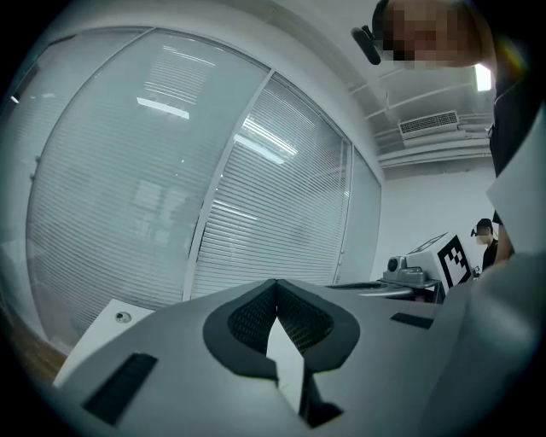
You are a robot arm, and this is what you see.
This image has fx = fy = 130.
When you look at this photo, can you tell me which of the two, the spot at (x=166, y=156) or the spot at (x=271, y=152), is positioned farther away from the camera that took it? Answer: The spot at (x=271, y=152)
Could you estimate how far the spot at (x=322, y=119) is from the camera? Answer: About 943 mm
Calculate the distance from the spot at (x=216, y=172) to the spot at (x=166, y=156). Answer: About 226 mm
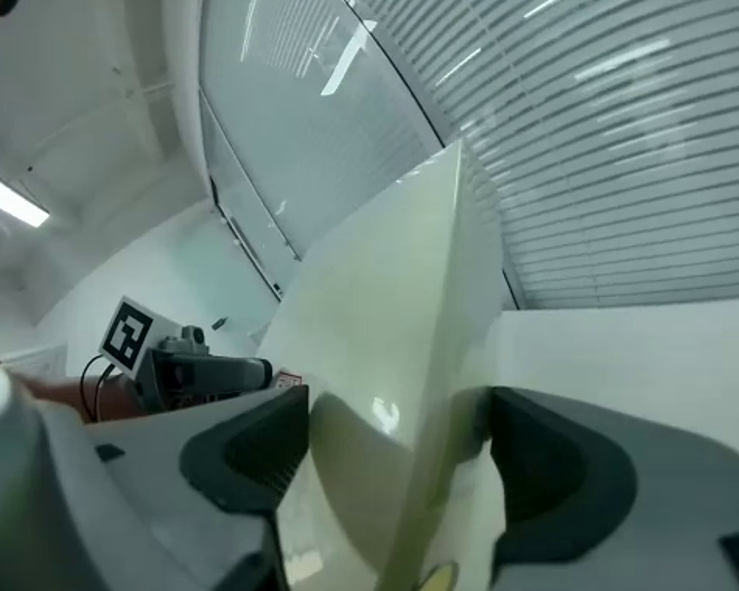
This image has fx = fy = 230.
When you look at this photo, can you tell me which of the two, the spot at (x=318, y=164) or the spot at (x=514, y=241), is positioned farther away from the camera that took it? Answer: The spot at (x=318, y=164)
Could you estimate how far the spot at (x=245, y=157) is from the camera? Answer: About 1018 mm
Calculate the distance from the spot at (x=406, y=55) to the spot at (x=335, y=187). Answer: About 417 mm
